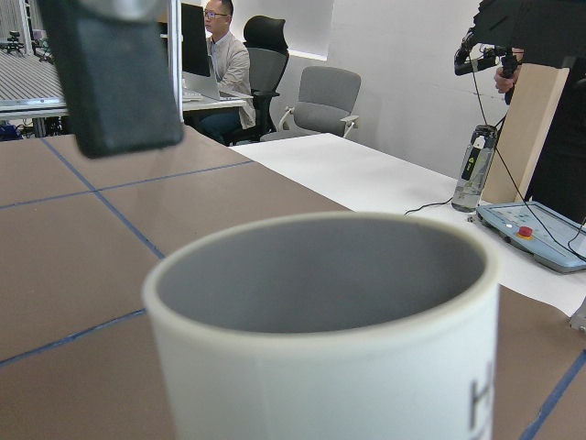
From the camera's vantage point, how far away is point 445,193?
1.308 m

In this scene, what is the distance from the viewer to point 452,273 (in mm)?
118

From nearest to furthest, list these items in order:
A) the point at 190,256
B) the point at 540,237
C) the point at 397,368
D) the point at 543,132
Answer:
the point at 397,368 → the point at 190,256 → the point at 540,237 → the point at 543,132

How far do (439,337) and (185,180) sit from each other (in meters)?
0.919

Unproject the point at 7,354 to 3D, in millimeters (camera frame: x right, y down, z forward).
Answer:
(-313, 148, 461)

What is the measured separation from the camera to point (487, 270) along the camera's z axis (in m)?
0.106

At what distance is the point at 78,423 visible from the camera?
1.300 feet

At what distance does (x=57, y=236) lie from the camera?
2.244ft

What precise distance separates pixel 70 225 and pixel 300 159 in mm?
882

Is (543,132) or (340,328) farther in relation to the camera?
(543,132)

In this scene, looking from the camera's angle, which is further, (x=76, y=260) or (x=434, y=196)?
(x=434, y=196)

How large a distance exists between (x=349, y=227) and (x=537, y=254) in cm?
98.3

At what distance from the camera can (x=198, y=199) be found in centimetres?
86.4

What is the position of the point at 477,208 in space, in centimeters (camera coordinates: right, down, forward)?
(49.4, -2.7, 114.2)

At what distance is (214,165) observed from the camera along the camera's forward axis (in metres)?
1.051

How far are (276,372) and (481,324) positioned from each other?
0.044 m

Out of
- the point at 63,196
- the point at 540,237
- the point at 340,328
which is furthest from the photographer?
the point at 540,237

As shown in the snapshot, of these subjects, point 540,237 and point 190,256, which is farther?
point 540,237

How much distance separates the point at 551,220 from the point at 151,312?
1238mm

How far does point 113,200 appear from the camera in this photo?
0.823 m

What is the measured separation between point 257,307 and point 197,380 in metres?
0.043

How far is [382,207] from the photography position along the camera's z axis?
117.1cm

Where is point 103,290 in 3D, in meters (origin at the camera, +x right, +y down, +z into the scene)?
(-0.260, 0.097, 0.576)
